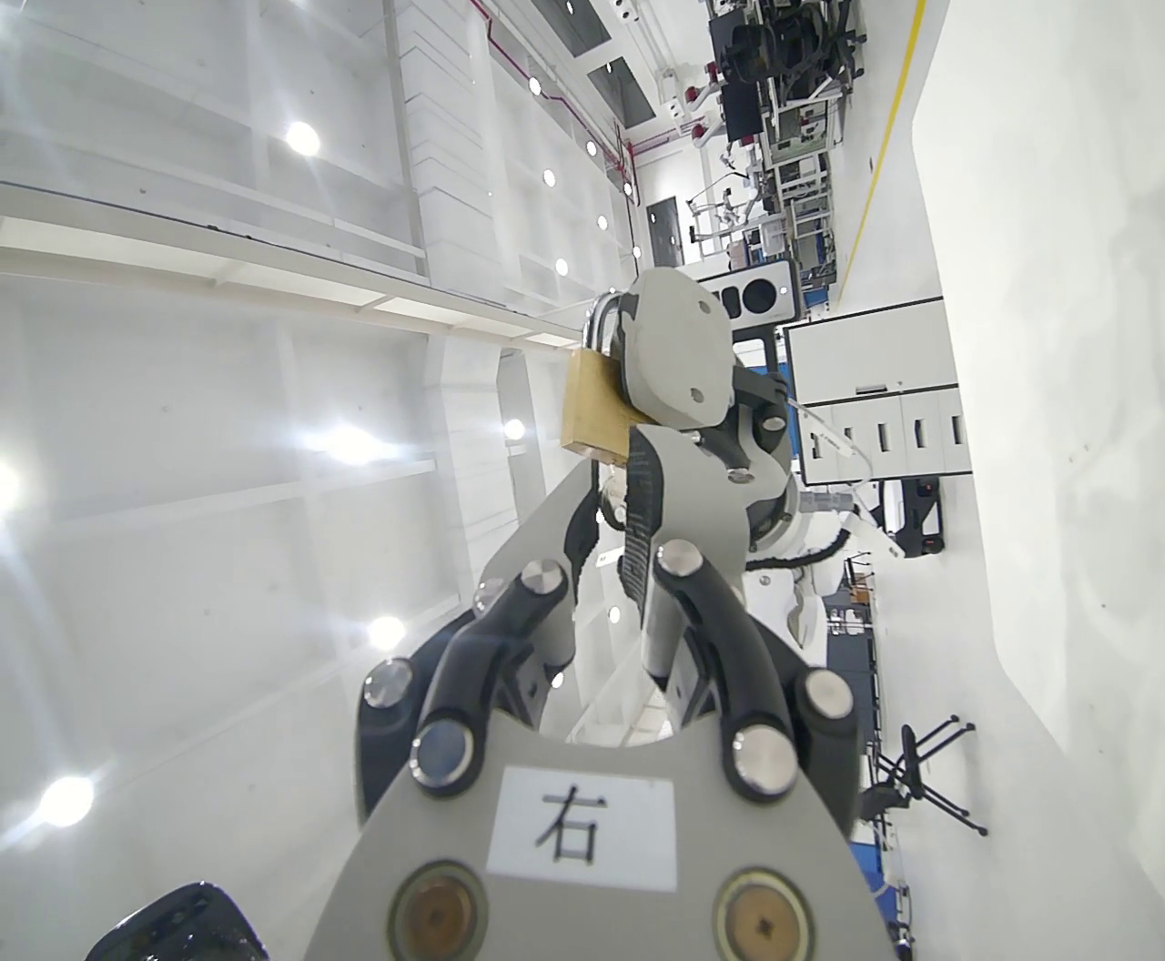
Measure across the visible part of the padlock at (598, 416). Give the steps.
Real size ≈ 3.1 cm
Opposite edges: (585, 455), (617, 367)
Size in the image = √((617 - 585)² + (455 - 367)²) = 94 px
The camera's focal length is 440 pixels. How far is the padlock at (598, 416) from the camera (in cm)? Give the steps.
Depth = focal length · real size / size in the image = 440 · 3.1 / 94 = 14.5 cm
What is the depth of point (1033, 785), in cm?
186.3
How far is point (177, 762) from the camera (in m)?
2.248
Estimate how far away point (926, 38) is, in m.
1.975
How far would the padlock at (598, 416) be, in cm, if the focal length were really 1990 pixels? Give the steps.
Depth = focal length · real size / size in the image = 1990 · 3.1 / 94 = 65.6 cm
